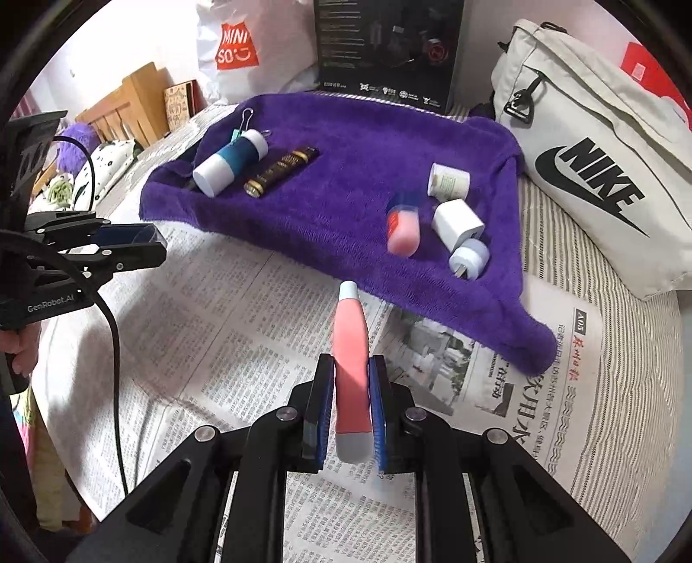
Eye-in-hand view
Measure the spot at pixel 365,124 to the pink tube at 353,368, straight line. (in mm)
around 272 millimeters

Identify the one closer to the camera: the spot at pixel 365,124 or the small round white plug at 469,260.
the small round white plug at 469,260

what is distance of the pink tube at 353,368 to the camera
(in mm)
around 116 millimeters

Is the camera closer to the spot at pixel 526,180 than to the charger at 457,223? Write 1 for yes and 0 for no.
0

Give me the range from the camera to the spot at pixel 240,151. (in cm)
around 21.1 centimeters

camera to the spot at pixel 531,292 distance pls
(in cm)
around 17.1 centimeters

